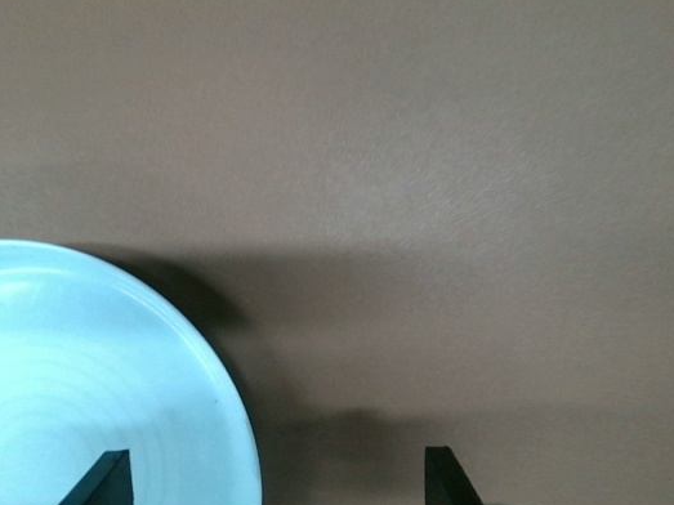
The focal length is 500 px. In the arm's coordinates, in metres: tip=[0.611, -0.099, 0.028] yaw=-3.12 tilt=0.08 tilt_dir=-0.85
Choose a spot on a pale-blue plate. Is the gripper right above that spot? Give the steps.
Pale-blue plate: pixel (50, 379)
Spot straight below the gripper: (288, 421)
Offset right in the image ≈ -0.097 m
Offset up in the image ≈ 0.017 m
Image right, in the arm's axes = (cos(yaw), sin(yaw)) = (cos(-3.12), sin(-3.12)) = (-1.000, -0.022)
Image up, in the arm's axes = (-sin(yaw), cos(yaw)) = (0.022, -1.000)
Move = offset right × image right + offset up × image up = -0.097 × (-1.000, -0.022) + 0.017 × (0.022, -1.000) = (0.097, -0.015) m
New position = tip + move = (0.611, -0.099) + (0.097, -0.015) = (0.708, -0.114) m
Length of the move = √(0.097² + (-0.015)²) = 0.098 m
Lined up (within 0.02 m)? 0.098 ≥ 0.02, so no
